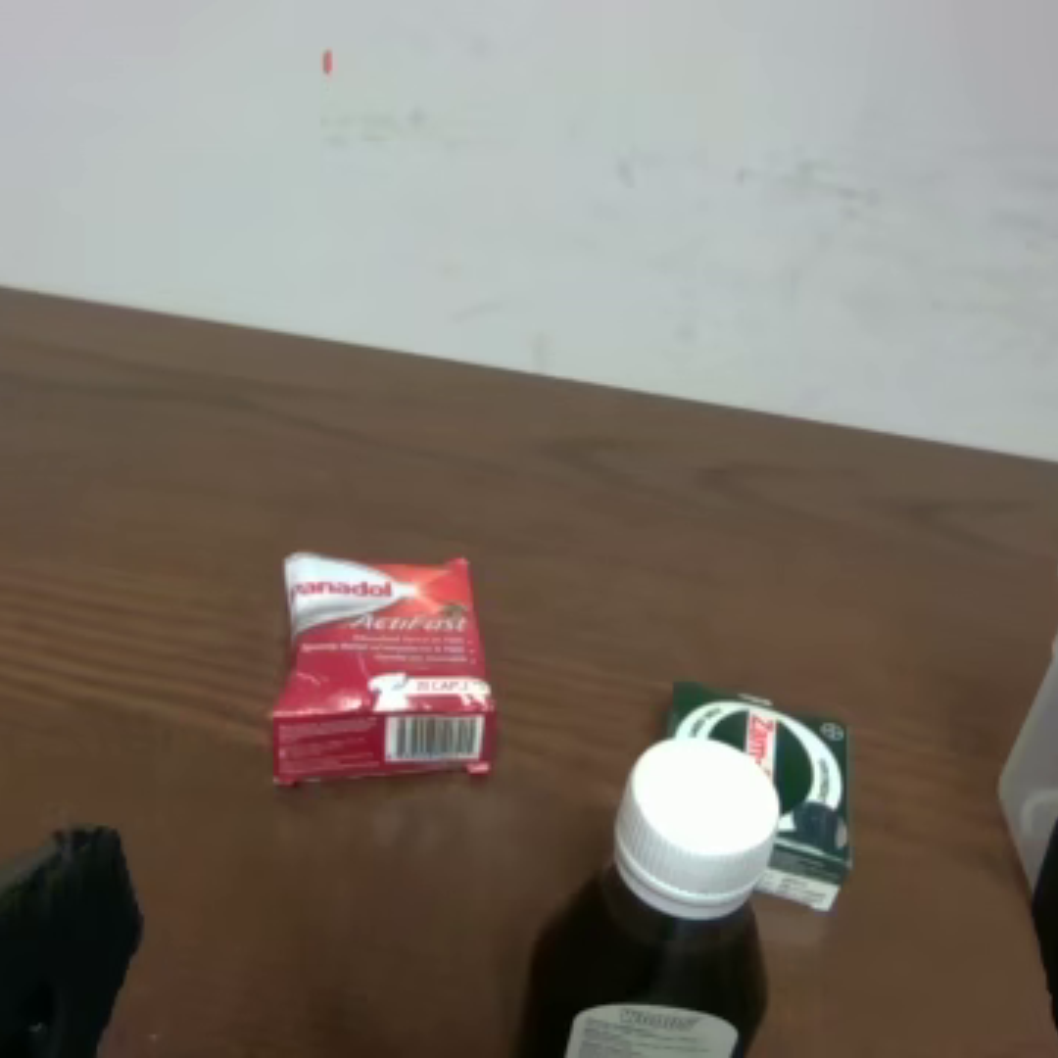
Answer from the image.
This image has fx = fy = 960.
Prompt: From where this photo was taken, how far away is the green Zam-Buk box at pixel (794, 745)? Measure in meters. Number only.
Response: 0.318

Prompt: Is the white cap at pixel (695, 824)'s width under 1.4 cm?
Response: No

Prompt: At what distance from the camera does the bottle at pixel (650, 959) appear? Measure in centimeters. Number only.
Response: 18.7

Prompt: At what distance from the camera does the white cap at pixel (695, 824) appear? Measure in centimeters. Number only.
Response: 17.5

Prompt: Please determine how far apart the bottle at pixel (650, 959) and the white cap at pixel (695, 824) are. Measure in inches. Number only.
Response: 1.3

